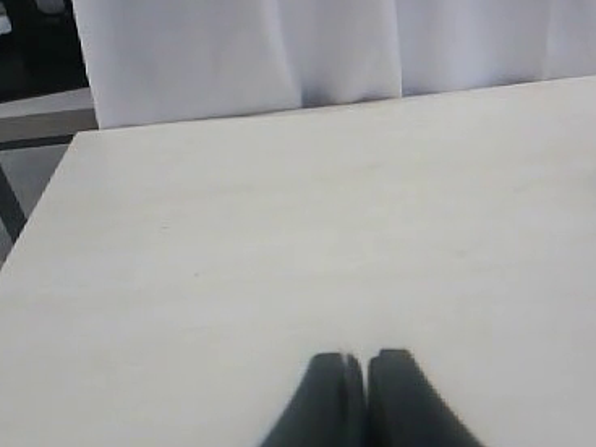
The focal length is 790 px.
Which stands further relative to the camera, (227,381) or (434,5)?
(434,5)

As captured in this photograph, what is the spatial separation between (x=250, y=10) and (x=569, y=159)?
27.8cm

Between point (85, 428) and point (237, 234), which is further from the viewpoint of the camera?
point (237, 234)

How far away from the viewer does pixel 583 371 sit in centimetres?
37.1

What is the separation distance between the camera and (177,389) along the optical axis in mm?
402

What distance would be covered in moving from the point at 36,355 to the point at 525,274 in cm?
27.2

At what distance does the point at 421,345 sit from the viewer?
0.404 meters

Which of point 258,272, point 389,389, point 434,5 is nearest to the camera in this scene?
point 389,389

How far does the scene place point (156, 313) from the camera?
1.508 ft

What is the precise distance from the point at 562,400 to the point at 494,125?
296 millimetres

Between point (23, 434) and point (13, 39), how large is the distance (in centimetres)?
56.4

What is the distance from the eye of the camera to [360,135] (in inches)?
24.59

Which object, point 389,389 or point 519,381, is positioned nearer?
point 389,389

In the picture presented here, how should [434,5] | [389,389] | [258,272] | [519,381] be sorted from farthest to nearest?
[434,5] → [258,272] → [519,381] → [389,389]

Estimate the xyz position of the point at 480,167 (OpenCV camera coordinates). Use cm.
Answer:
(12.8, -3.9, 55.2)

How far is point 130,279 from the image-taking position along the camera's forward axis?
0.494 meters

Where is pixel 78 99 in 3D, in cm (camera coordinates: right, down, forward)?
(-19.7, -11.2, 74.2)

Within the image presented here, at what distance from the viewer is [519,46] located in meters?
0.663

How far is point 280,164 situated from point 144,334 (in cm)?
20.2

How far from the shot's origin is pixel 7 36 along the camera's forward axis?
2.804 feet

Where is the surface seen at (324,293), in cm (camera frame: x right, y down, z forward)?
(1.5, 4.0, 45.4)

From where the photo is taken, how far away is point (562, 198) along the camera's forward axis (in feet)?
1.648

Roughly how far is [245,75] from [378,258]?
0.262 m
